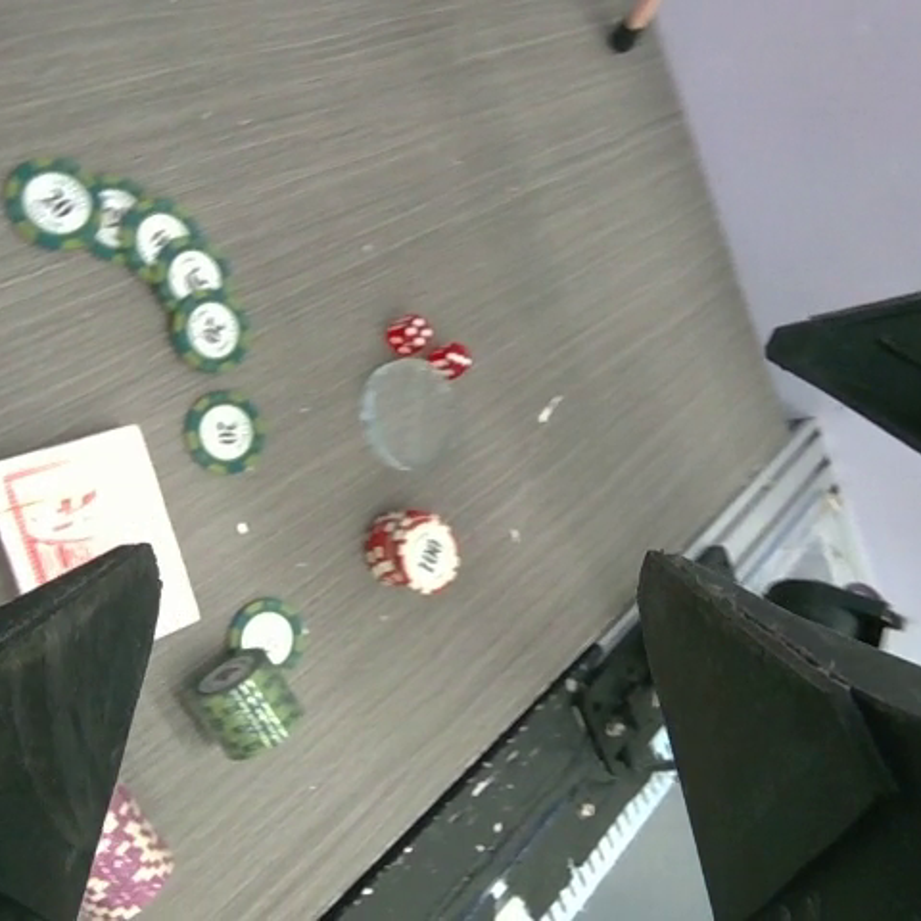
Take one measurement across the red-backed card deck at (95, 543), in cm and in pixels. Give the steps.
Physical size: about 6.5 cm
Opposite edges: (11, 570), (169, 520)
Size in the image = sqrt((169 - 11)^2 + (570 - 520)^2) = 166 px
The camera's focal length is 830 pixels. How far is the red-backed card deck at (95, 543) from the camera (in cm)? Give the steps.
Depth = focal length * physical size / size in the image = 830 * 6.5 / 166 = 32.5 cm
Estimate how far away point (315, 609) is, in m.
0.425
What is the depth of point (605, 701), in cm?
54.5
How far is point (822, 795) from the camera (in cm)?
8.4
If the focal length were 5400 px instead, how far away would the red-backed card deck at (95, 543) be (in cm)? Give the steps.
Depth = focal length * physical size / size in the image = 5400 * 6.5 / 166 = 211.4 cm
